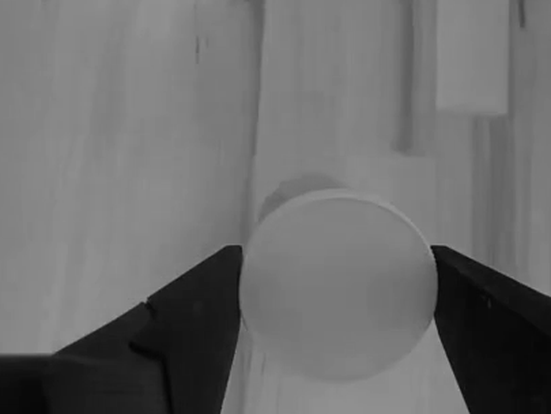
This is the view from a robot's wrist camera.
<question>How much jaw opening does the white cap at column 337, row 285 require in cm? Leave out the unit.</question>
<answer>4.4</answer>
